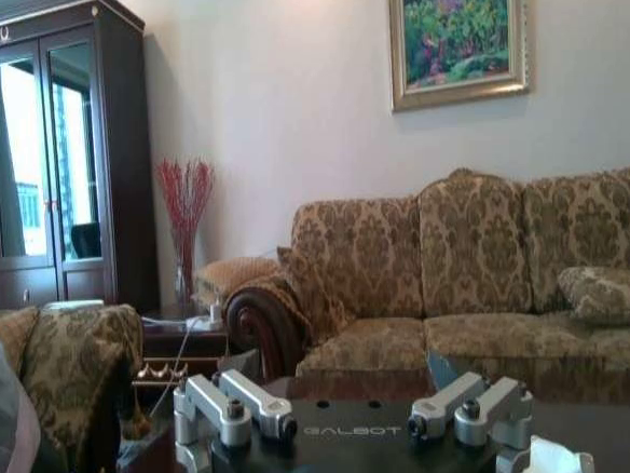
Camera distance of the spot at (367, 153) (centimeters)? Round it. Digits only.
232
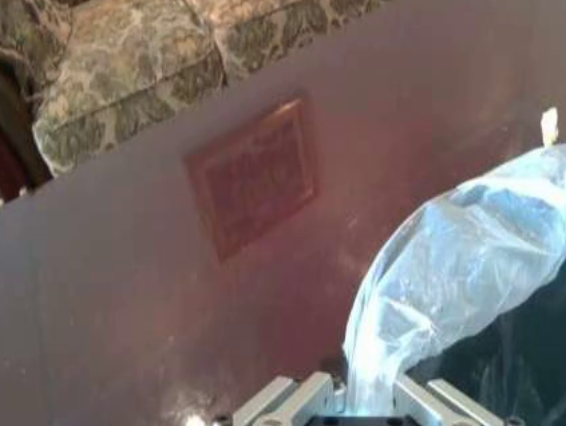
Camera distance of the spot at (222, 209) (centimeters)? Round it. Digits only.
77
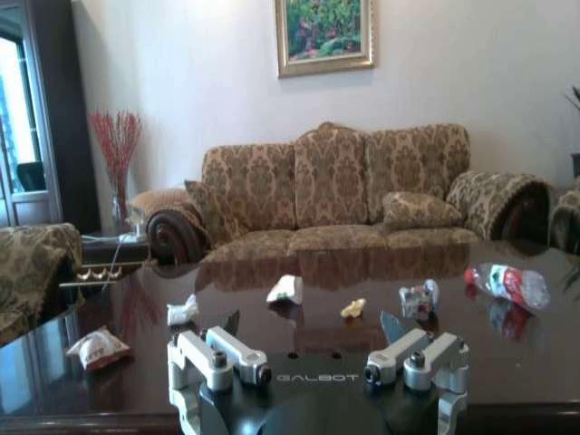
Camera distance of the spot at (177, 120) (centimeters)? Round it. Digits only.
266
